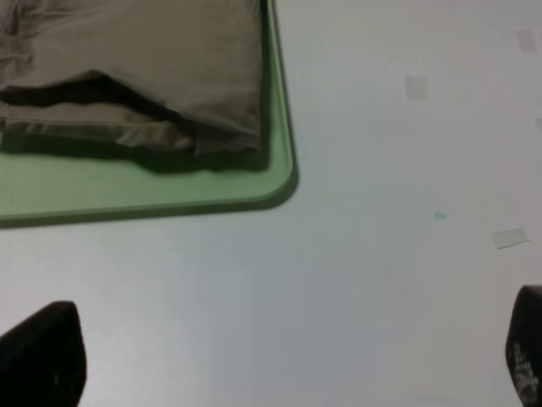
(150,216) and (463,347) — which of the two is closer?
(463,347)

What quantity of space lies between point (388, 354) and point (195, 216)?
0.17 metres

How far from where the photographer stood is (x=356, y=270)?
1.252 feet

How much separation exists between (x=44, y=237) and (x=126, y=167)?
8.3 cm

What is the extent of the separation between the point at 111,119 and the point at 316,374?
239mm

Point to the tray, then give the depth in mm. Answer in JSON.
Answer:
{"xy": [153, 191], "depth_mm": 414}

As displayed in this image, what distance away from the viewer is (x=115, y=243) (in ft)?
1.29

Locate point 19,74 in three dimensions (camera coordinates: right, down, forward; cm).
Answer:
(-19.9, -10.1, 41.4)

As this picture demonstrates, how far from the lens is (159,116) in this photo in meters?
0.40

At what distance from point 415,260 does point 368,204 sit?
5.7 cm

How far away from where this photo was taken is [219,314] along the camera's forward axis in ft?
1.19

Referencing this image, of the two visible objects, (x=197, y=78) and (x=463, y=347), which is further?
(x=197, y=78)

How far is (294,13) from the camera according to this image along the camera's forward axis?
53.0 cm

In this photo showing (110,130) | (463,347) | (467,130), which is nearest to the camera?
(463,347)

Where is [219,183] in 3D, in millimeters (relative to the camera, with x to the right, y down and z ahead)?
(-41, -14, 418)

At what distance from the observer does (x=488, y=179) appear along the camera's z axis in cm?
42.6

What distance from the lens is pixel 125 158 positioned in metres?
0.43

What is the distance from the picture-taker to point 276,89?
1.546 feet
